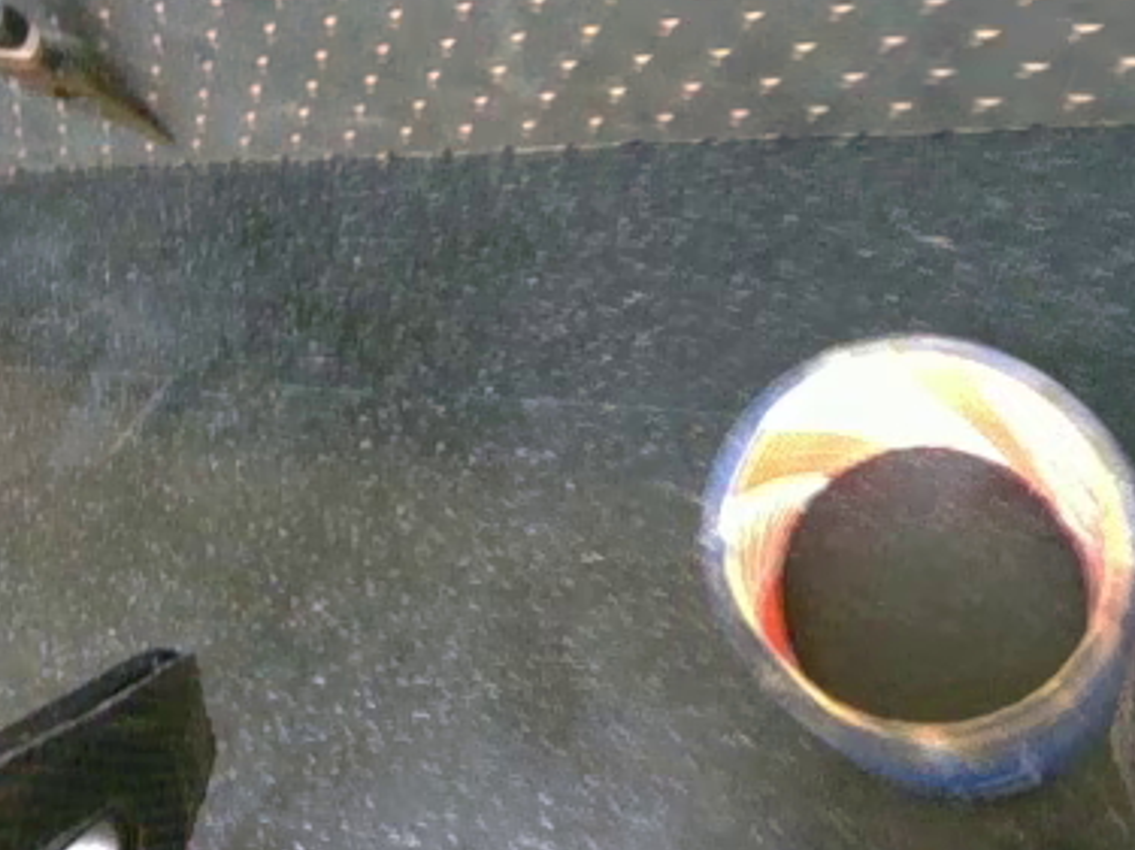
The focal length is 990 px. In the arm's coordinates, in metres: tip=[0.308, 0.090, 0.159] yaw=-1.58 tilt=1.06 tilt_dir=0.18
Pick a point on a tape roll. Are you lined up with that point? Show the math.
Tape roll: pixel (930, 733)
Going straight down, the gripper lands at: (873, 828)
Error right in the picture: about 0.018 m
Error up in the picture: about 0.012 m
Picture right, in the arm's axes = (cos(yaw), sin(yaw)) = (cos(-1.58), sin(-1.58)) = (-0.009, -1.000)
Picture up, in the arm's axes = (-sin(yaw), cos(yaw)) = (1.000, -0.009)
Move = error right * picture right + error up * picture up = 0.018 * (-0.009, -1.000) + 0.012 * (1.000, -0.009) = (0.012, -0.018) m
Goal = tip + move = (0.308, 0.090) + (0.012, -0.018) = (0.320, 0.072) m
Distance to move = sqrt(0.012^2 + (-0.018)^2) = 0.022 m
Lined up (within 0.02 m)? 0.022 >= 0.02, so no
